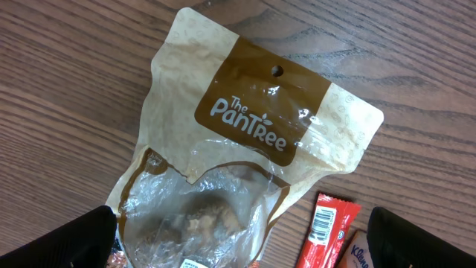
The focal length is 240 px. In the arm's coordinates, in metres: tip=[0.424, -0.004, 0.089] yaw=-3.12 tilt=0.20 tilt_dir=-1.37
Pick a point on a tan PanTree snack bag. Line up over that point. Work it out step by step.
Tan PanTree snack bag: pixel (253, 129)
Spot straight below the gripper: (240, 159)
Error right in the picture ≈ 0.007 m
Error up in the picture ≈ 0.021 m
Picture right, in the arm's axes = (cos(yaw), sin(yaw)) = (cos(-3.12), sin(-3.12)) = (-1.000, -0.022)
Picture up, in the arm's axes = (-sin(yaw), cos(yaw)) = (0.022, -1.000)
Move = error right × picture right + error up × picture up = 0.007 × (-1.000, -0.022) + 0.021 × (0.022, -1.000) = (-0.007, -0.021) m
Goal = tip + move = (0.424, -0.004) + (-0.007, -0.021) = (0.417, -0.025) m
Length of the move = √((-0.007)² + (-0.021)²) = 0.022 m
Lined up before the move (within 0.02 m)? 0.022 ≥ 0.02, so no
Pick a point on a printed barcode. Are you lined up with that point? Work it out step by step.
Printed barcode: pixel (324, 215)
Spot straight below the gripper: (240, 159)
Error right in the picture ≈ 0.066 m
Error up in the picture ≈ -0.051 m
Picture right, in the arm's axes = (cos(yaw), sin(yaw)) = (cos(-3.12), sin(-3.12)) = (-1.000, -0.022)
Picture up, in the arm's axes = (-sin(yaw), cos(yaw)) = (0.022, -1.000)
Move = error right × picture right + error up × picture up = 0.066 × (-1.000, -0.022) + (-0.051) × (0.022, -1.000) = (-0.067, 0.050) m
Goal = tip + move = (0.424, -0.004) + (-0.067, 0.050) = (0.357, 0.046) m
Length of the move = √((-0.067)² + 0.050²) = 0.084 m
Lined up (within 0.02 m)? 0.084 ≥ 0.02, so no
